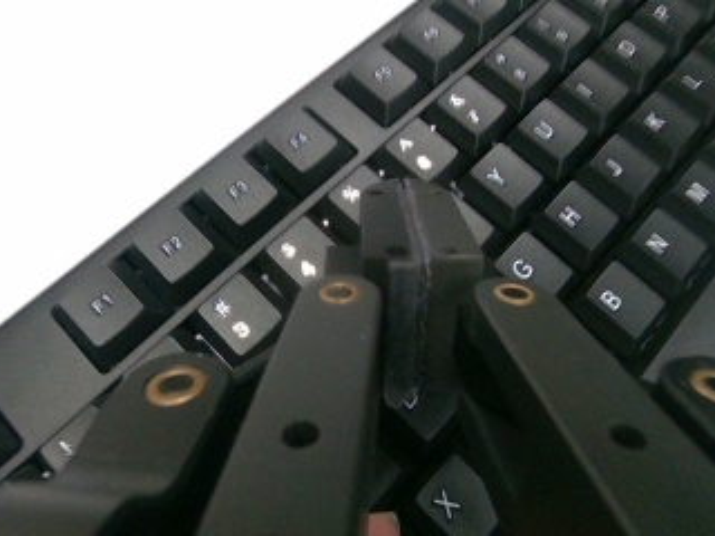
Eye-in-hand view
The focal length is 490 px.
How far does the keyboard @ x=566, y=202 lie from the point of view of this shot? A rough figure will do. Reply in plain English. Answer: The keyboard @ x=566, y=202 appears at a camera distance of 11 centimetres.
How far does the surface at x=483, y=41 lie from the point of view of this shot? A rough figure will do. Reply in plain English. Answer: The surface at x=483, y=41 appears at a camera distance of 13 centimetres.
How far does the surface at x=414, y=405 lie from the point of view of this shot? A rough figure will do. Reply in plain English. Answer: The surface at x=414, y=405 appears at a camera distance of 9 centimetres.
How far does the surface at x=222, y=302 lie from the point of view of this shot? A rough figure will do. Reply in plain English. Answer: The surface at x=222, y=302 appears at a camera distance of 10 centimetres.
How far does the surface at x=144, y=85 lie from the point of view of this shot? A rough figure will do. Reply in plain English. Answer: The surface at x=144, y=85 appears at a camera distance of 15 centimetres.
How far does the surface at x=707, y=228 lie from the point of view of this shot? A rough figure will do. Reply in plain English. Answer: The surface at x=707, y=228 appears at a camera distance of 11 centimetres.
